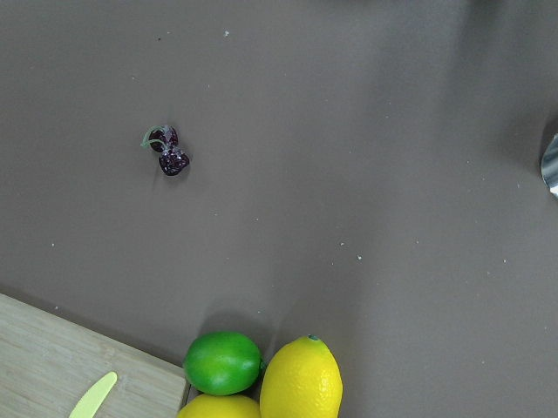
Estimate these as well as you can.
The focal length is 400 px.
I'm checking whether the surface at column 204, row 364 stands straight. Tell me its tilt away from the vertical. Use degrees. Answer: 77
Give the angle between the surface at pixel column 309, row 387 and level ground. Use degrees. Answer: 21
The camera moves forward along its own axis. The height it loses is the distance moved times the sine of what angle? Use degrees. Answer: 77
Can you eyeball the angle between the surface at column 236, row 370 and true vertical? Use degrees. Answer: 60
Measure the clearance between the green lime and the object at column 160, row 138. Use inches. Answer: 6.9
